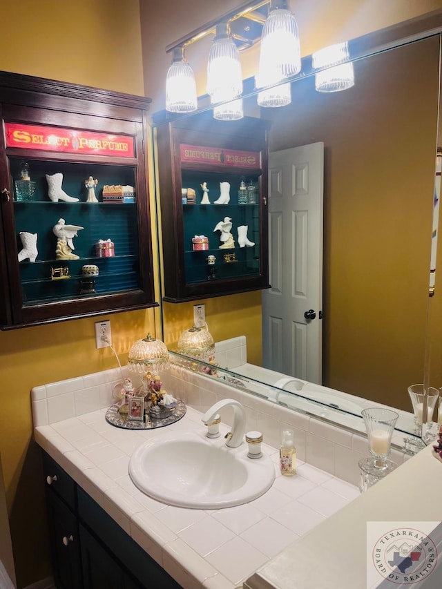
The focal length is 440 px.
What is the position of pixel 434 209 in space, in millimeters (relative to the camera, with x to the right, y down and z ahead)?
(544, -217, 1127)

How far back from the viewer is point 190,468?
1.53 m

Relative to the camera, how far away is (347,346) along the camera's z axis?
4.44ft

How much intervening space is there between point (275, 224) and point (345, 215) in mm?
325

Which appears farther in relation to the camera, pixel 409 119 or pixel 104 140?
pixel 104 140

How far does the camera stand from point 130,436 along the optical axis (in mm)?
1632

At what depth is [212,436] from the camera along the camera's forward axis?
5.12ft

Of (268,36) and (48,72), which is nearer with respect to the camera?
(268,36)

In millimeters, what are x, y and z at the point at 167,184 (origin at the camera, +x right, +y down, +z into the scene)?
(-233, -482, 1923)

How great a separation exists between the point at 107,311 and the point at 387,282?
1.09m

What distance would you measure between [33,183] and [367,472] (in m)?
1.47

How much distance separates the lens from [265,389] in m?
1.59

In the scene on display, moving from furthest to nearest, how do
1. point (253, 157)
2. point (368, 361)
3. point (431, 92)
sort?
point (253, 157) > point (368, 361) > point (431, 92)

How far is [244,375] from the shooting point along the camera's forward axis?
67.2 inches

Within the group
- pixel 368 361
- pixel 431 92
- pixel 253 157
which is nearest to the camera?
pixel 431 92

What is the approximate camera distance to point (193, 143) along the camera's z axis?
6.12 ft

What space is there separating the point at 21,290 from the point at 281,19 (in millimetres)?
1232

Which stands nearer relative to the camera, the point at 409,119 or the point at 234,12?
the point at 409,119

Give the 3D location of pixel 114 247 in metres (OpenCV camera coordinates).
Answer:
(-0.45, -0.20, 1.88)

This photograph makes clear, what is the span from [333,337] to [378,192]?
0.46m

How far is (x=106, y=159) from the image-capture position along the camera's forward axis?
1.74 metres

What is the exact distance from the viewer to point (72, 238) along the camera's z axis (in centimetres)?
176

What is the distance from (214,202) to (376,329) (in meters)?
0.94
